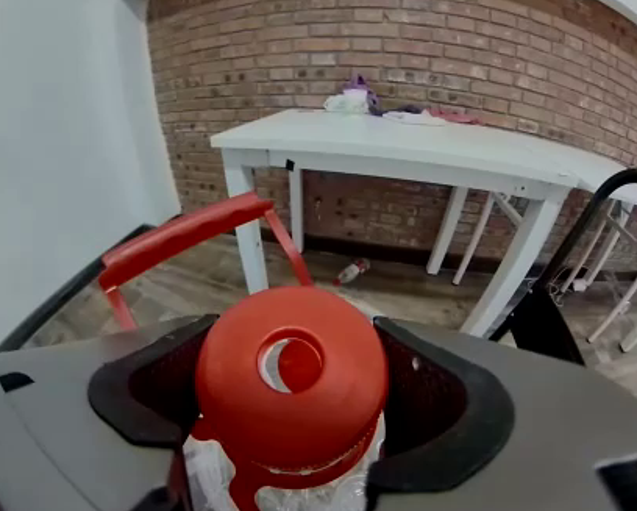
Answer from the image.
Which is at less depth: the small bottle seen at column 355, row 272 or the surface at column 311, row 17? -> Going with the surface at column 311, row 17.
The surface at column 291, row 199 is how far from the camera (centimetres)? -> Around 110.1 centimetres.
Looking at this photo, would you say the surface at column 333, row 174 is nearer to the camera than the surface at column 419, row 74? -> no
